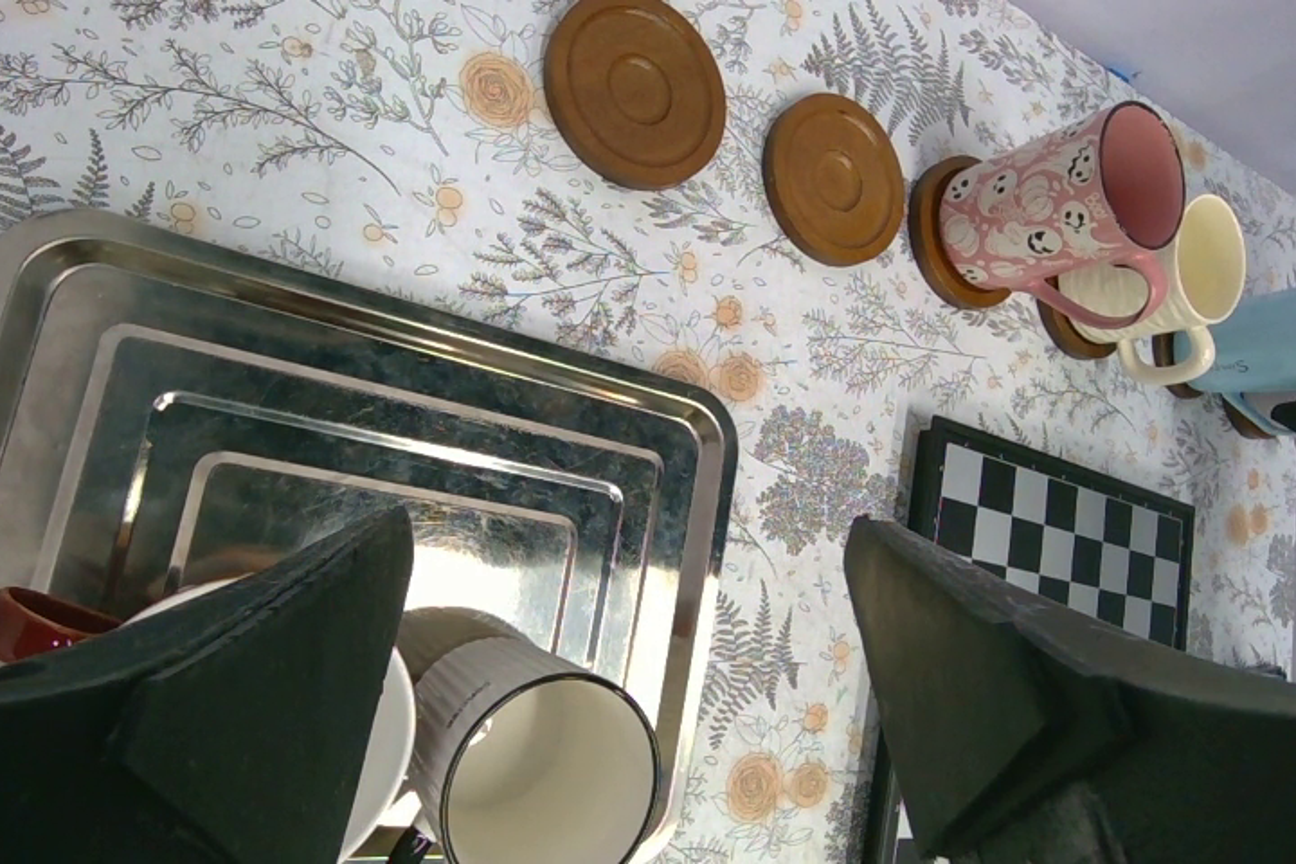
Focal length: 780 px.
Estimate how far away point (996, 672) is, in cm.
9.0
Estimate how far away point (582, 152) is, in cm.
41.4
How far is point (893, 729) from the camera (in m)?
0.124
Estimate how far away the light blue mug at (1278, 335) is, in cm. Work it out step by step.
Actual size ≈ 7.5 cm
Edge pixels: (1273, 295), (1285, 389)
Size in the image = sqrt((1285 - 1273)^2 + (389 - 295)^2) = 95 px
Distance = focal length * actual size / size in the image = 780 * 7.5 / 95 = 61.6 cm
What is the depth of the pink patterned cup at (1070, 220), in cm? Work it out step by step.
Actual size ≈ 12.6 cm
Edge pixels: (1036, 141), (1116, 328)
Size in the image = sqrt((1116 - 1036)^2 + (328 - 141)^2) = 203 px
Distance = focal length * actual size / size in the image = 780 * 12.6 / 203 = 48.4 cm
